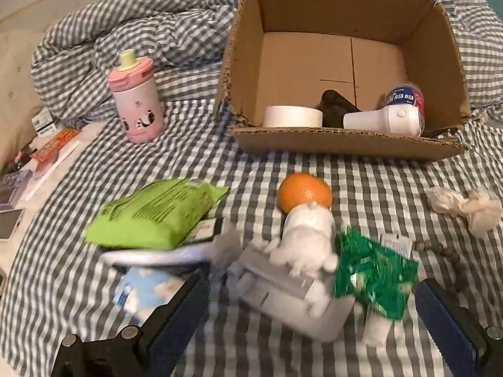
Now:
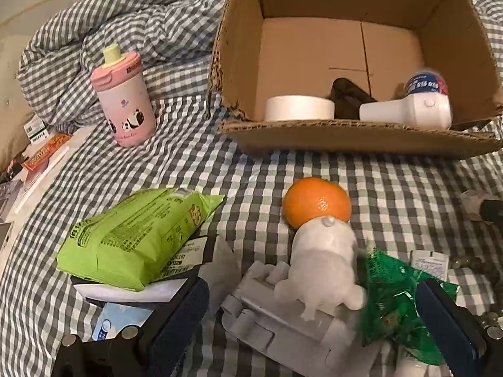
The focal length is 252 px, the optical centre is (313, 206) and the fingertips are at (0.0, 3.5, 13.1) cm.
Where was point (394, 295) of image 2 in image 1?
[361, 262]
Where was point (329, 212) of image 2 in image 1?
[314, 199]
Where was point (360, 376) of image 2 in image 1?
[335, 328]
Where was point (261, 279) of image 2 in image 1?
[258, 250]
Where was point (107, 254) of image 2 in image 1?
[139, 225]
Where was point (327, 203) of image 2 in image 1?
[313, 192]
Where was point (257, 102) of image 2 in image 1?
[256, 109]
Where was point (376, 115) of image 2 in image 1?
[358, 123]
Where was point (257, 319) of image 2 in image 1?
[255, 281]
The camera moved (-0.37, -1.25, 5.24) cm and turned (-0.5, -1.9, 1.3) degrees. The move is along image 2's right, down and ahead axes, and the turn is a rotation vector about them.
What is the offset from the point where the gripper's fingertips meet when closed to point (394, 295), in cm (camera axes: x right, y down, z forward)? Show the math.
Match in image 1: (361, 262)
Lens distortion: too large to triangulate
Estimated depth ≈ 13.9 cm
Right of the camera ≈ 4.9 cm
Down from the camera ≈ 5.3 cm
From the fingertips = (right, down, depth) - fingertips = (4.9, 5.3, 13.9) - (0.0, 3.5, 13.1) = (4.9, 1.8, 0.8) cm
Between the fingers? no
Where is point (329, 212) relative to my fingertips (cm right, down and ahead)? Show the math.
Match in image 1: (314, 199)
Lens distortion: small
Corrected for the turn = (314, 199) rotated by (0.5, 1.9, -1.3) degrees = (322, 197)
Parallax in y = 197 - 212 = -15 px
Pixels from centre = 197 - 206 = -9 px
Depth = (focal length · move down - pixels from centre · move ahead) / parallax = (252 · (-1.25) - (-9) · 5.24) / (-15) = (-315 - (-47.16)) / (-15) = -267.84 / (-15) = 17.9 cm
Right of the camera = (x - centre x) · depth / focal length = (329 - 313) · 17.9 / 252 = 1.1 cm
Down from the camera = (y - centre y) · depth / focal length = (212 - 206) · 17.9 / 252 = 0.4 cm
From the fingertips = (right, down, depth) - fingertips = (1.1, 0.4, 17.9) - (0.0, 3.5, 13.1) = (1.1, -3.1, 4.8) cm
Between the fingers? no
